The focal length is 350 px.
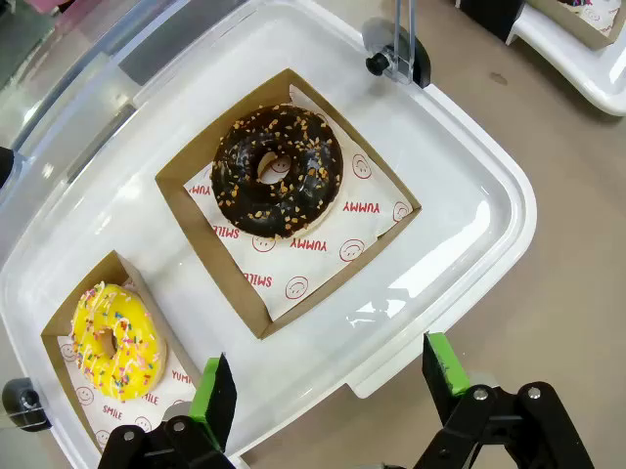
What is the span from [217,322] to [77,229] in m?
0.17

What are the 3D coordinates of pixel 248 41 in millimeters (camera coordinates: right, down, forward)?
(-57, -179, 284)

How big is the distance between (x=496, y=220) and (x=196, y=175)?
0.23 meters

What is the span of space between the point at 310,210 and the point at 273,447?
17.8 cm

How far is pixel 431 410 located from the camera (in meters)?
0.22

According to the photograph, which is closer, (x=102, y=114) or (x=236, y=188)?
(x=236, y=188)

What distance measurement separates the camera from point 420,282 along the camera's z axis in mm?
229

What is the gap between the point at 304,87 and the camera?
23.8 centimetres

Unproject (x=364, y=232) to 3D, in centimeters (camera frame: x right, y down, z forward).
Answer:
(3.6, -0.5, 24.1)

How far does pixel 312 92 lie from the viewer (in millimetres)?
235

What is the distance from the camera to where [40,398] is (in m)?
0.25

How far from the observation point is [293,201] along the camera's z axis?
0.22 m

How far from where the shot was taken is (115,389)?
223mm

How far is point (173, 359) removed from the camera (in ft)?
0.82

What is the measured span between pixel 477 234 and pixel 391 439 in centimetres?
15.7

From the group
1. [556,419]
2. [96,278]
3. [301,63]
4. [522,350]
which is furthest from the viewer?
[301,63]

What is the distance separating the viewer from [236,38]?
0.28m

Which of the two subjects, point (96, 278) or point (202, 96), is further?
point (202, 96)

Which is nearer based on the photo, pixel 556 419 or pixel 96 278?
pixel 556 419

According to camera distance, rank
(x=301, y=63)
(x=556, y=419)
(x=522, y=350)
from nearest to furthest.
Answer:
(x=556, y=419) < (x=522, y=350) < (x=301, y=63)

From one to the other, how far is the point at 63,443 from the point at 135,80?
1.167ft

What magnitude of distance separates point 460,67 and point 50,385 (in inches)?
18.66

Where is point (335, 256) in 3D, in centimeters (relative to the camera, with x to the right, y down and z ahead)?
(1.6, 1.2, 24.2)
